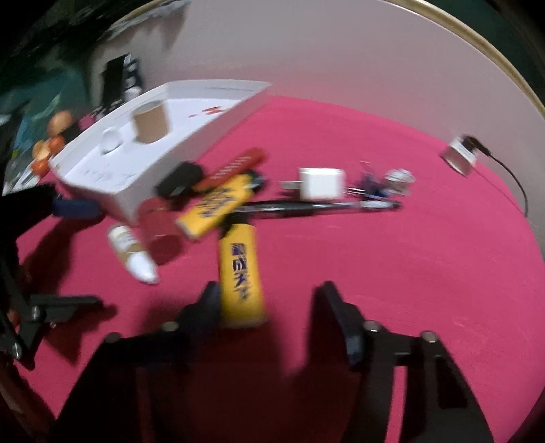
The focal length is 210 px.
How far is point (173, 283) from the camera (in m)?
0.128
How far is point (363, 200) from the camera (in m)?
0.178
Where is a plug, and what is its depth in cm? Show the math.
Position in the image: (321, 184)
Edge pixels: (312, 167), (312, 200)
Size in pixels = 200 - 167 = 33 px
Actual size ≈ 2.5 cm
Depth = focal length × actual size / size in pixels = 210 × 2.5 / 33 = 15.9 cm
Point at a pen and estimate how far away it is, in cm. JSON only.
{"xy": [306, 206], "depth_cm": 15.7}
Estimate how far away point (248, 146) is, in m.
0.230
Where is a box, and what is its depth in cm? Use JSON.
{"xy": [191, 143], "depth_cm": 17.9}
